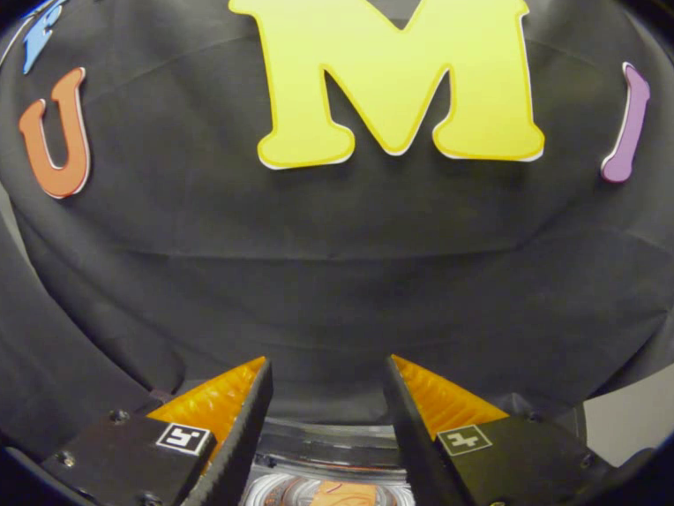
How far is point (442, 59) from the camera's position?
234 millimetres

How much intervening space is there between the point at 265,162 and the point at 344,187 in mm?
110

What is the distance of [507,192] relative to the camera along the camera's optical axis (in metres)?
0.342

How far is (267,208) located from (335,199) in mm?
97

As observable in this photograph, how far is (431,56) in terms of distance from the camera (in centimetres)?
23.3

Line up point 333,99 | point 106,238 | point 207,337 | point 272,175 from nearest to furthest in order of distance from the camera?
1. point 333,99
2. point 272,175
3. point 106,238
4. point 207,337

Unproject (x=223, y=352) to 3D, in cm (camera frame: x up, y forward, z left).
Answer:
(-28.9, 63.5, 28.4)

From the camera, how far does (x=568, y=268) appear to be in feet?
1.345

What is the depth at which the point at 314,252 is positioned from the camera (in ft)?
1.401

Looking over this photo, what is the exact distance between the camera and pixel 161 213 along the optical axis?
40.1 centimetres

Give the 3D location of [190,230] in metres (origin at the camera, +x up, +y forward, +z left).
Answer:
(0.041, 0.420, 0.238)

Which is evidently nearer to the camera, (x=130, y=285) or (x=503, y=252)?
(x=503, y=252)

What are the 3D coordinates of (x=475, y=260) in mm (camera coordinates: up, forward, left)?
(-13, 417, -220)

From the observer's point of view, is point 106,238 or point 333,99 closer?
point 333,99

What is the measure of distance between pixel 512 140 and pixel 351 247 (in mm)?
289

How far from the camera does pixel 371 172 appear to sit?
1.125 feet

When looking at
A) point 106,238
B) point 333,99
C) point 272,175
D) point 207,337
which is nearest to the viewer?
point 333,99

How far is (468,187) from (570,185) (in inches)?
7.65

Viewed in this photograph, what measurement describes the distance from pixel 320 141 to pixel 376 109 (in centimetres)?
8.1

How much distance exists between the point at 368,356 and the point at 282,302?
240 mm

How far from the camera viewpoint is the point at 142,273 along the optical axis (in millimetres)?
491

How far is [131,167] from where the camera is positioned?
0.348 metres

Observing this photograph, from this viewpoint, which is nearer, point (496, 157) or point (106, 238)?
point (496, 157)
